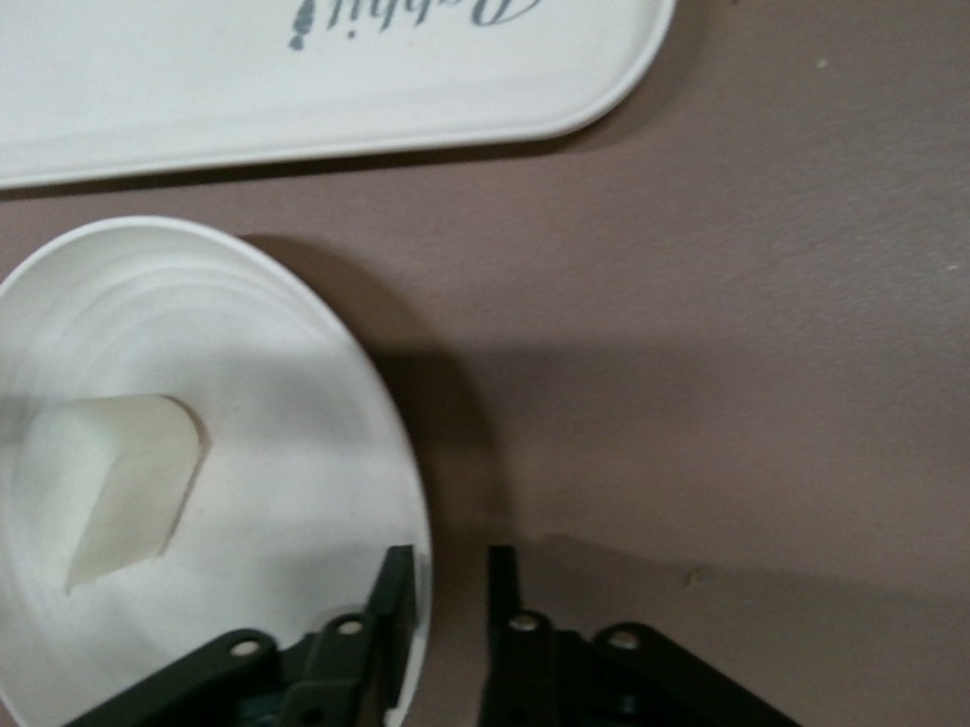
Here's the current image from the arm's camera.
vertical offset, wrist-cam image, gripper line to the plate located at <132, 303>
up: 3 in

how much left or right till im lined up with the plate located at <132, 303>
left: 4 in

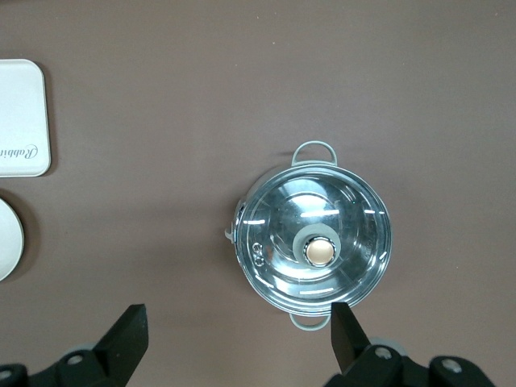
how much left or right till im lined up with the steel pot located at <309, 233>
right: 3 in

